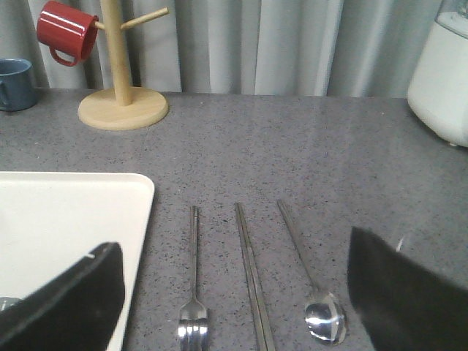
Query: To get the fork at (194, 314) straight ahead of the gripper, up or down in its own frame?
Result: down
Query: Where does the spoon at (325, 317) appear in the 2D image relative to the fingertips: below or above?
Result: Below.
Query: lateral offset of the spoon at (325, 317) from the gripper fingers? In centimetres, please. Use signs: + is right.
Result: +8.0
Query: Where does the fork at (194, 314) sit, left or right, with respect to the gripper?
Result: left
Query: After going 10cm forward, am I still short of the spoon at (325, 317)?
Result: Yep.
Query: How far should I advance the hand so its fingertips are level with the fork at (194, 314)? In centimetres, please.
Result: 14.7
